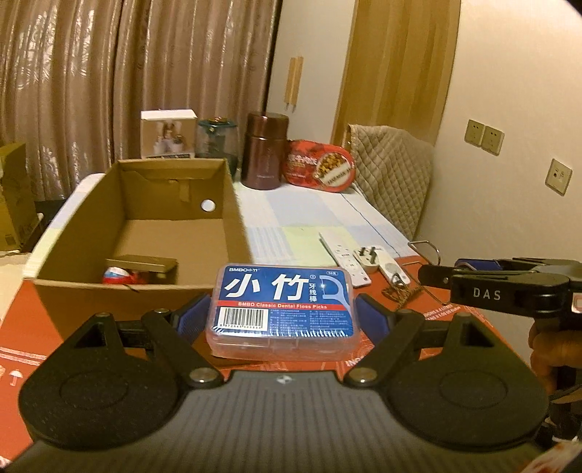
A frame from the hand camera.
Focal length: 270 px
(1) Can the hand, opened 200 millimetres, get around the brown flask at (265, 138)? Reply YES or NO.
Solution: YES
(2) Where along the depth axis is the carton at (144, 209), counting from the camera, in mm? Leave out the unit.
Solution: 489
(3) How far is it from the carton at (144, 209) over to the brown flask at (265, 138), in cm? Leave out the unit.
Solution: 34
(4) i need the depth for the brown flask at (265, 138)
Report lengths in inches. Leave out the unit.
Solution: 26
